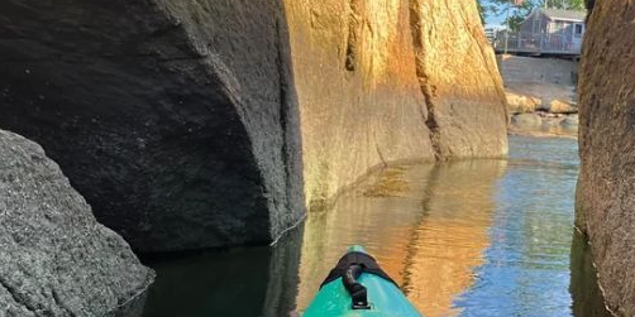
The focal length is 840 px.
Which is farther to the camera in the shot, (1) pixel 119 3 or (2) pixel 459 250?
(2) pixel 459 250

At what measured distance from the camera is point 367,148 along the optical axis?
1461 cm

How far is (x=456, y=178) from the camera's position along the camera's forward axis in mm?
14774

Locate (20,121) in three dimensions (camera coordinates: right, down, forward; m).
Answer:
(-2.08, -0.27, 6.28)

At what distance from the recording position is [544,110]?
126 feet

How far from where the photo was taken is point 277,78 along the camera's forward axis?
7995 mm

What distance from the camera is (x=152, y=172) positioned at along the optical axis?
22.0 feet

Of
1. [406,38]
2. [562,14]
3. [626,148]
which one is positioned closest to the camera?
[626,148]

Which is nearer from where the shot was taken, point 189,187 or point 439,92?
point 189,187

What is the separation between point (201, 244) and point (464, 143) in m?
14.1

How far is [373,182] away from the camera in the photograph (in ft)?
44.4

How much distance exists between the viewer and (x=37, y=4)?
223 inches

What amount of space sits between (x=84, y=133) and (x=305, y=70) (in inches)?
140

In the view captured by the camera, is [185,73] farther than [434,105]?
No

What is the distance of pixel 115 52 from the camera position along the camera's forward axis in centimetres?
603

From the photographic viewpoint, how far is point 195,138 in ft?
22.0

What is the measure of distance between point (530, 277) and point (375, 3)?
374 inches

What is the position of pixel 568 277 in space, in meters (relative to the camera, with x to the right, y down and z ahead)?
(2.07, 0.99, 6.76)

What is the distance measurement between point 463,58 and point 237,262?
1647cm

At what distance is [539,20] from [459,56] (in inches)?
1392

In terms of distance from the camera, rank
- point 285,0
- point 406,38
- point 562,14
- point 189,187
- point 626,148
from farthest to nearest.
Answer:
point 562,14 → point 406,38 → point 285,0 → point 189,187 → point 626,148

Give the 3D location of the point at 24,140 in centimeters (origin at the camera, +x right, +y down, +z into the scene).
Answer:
(-158, -10, 483)

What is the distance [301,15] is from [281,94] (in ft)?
5.64
